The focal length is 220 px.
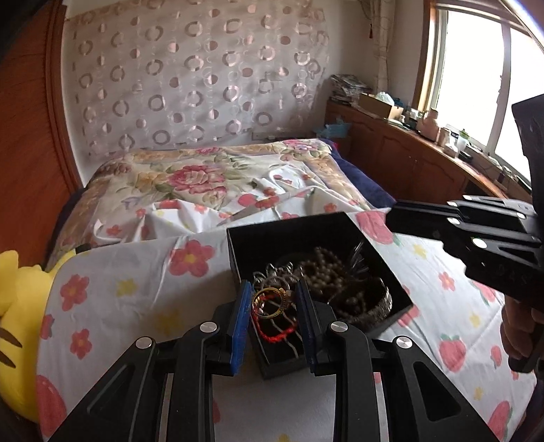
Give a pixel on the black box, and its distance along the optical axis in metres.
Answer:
(274, 232), 0.210 metres

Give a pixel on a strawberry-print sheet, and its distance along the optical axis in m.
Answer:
[127, 274], 0.207 m

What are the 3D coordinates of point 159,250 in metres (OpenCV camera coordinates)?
(-0.139, 0.035, 0.240)

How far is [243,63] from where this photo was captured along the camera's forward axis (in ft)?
4.775

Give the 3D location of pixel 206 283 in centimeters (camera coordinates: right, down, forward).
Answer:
(-6.9, 6.5, 21.2)

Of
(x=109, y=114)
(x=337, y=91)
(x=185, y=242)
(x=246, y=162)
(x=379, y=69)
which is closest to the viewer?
(x=185, y=242)

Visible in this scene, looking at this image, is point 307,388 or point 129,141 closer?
point 307,388

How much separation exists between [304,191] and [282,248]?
0.433m

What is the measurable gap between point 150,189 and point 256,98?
1357 mm

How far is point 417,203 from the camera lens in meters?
0.128

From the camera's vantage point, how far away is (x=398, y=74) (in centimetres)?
140.0

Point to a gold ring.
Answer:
[270,302]

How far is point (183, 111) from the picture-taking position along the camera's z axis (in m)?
1.559

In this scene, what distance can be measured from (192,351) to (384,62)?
228.5 cm

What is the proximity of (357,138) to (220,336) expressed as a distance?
6.275 ft

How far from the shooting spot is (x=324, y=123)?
204.2 cm

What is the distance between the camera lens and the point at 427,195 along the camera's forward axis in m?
1.130

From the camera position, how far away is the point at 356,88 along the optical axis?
1639mm

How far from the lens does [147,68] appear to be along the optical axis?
1.189 m

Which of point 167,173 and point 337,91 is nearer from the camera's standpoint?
point 167,173
